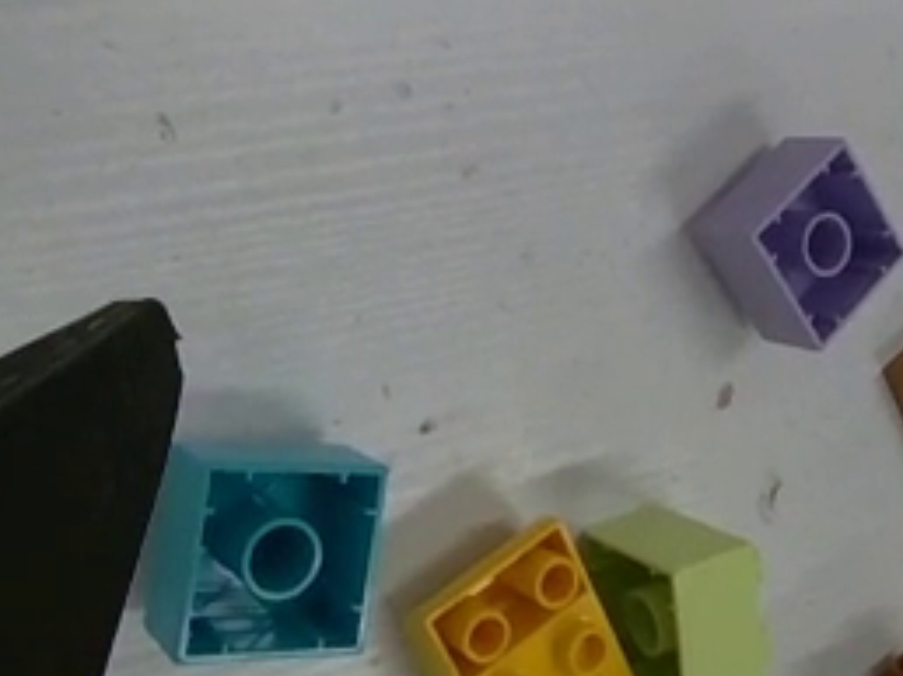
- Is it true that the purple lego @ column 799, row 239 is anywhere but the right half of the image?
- No
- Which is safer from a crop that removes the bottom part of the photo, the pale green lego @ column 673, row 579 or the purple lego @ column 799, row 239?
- The purple lego
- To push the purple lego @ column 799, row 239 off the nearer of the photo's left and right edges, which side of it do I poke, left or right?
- Left
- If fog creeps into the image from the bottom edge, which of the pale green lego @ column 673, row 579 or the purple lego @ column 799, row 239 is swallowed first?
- The pale green lego
